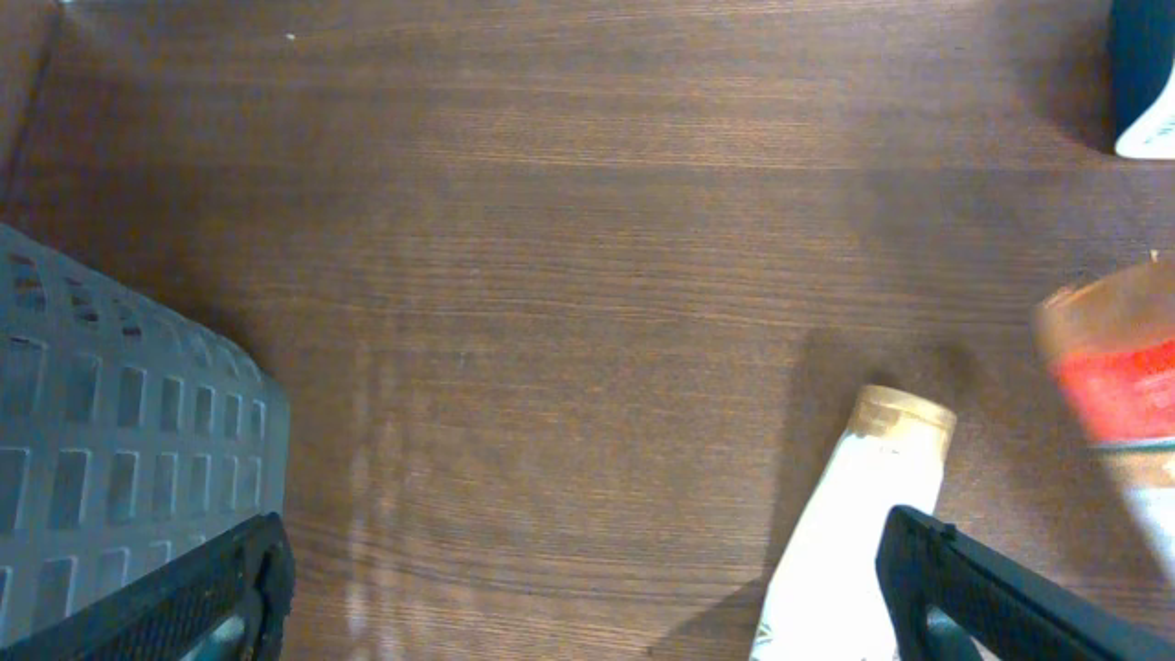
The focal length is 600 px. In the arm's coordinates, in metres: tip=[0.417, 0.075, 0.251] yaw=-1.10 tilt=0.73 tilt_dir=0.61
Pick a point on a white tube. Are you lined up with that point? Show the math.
White tube: pixel (827, 616)
Spot straight below the gripper: (643, 508)
Offset right in the picture ≈ 0.093 m
Offset up in the picture ≈ -0.052 m
Picture right, in the arm's axes = (cos(yaw), sin(yaw)) = (cos(-1.10), sin(-1.10)) = (0.454, -0.891)
Picture up, in the arm's axes = (-sin(yaw), cos(yaw)) = (0.891, 0.454)
Move = offset right * picture right + offset up * picture up = 0.093 * (0.454, -0.891) + (-0.052) * (0.891, 0.454) = (-0.004, -0.106) m
Goal = tip + move = (0.417, 0.075) + (-0.004, -0.106) = (0.413, -0.031) m
Distance to move = sqrt((-0.004)^2 + (-0.106)^2) = 0.106 m
Lined up (within 0.02 m)? 0.106 >= 0.02, so no
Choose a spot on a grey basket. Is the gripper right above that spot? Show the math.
Grey basket: pixel (144, 414)
Spot straight below the gripper: (643, 508)
Offset right in the picture ≈ -0.201 m
Offset up in the picture ≈ 0.038 m
Picture right, in the arm's axes = (cos(yaw), sin(yaw)) = (cos(-1.10), sin(-1.10)) = (0.454, -0.891)
Picture up, in the arm's axes = (-sin(yaw), cos(yaw)) = (0.891, 0.454)
Move = offset right * picture right + offset up * picture up = -0.201 * (0.454, -0.891) + 0.038 * (0.891, 0.454) = (-0.057, 0.196) m
Goal = tip + move = (0.417, 0.075) + (-0.057, 0.196) = (0.360, 0.271) m
Distance to move = sqrt((-0.057)^2 + 0.196^2) = 0.204 m
Lined up (within 0.02 m)? 0.204 >= 0.02, so no
